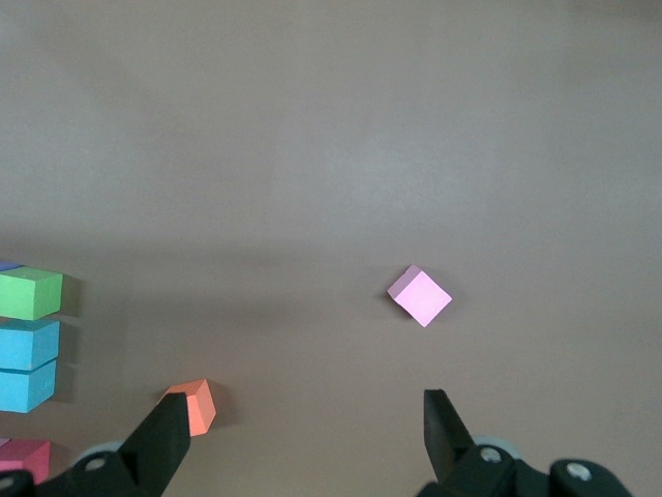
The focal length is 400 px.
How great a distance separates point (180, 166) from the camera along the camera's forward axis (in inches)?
23.83

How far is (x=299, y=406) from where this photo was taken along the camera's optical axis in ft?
2.14

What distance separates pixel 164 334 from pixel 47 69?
0.43 m

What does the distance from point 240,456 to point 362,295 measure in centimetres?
33.7

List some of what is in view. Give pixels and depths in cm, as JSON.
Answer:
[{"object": "loose pink cube", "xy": [419, 294], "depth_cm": 57.4}]

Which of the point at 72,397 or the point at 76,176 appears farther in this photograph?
the point at 72,397

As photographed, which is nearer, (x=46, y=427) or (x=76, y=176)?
(x=76, y=176)

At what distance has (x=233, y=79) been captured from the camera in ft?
1.95

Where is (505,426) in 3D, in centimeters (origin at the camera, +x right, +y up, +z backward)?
(28.8, -29.4, -66.4)

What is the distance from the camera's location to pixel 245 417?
0.65m

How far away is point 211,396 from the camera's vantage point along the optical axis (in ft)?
2.12

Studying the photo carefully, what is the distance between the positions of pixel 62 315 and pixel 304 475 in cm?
47.1

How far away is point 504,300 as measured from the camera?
25.20 inches

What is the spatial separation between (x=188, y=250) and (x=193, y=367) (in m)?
0.19

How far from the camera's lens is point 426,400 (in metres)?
0.15

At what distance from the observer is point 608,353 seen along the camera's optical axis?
654mm

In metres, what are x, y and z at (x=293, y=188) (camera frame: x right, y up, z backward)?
(-0.061, 0.093, -0.613)
